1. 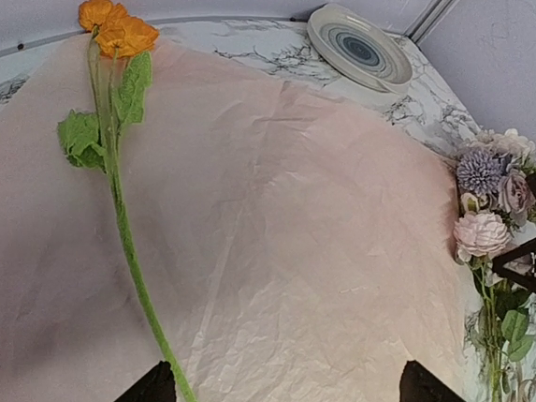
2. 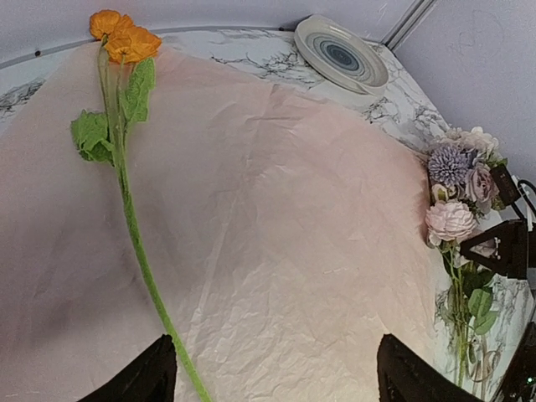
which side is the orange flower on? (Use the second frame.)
left
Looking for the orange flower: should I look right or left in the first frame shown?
left
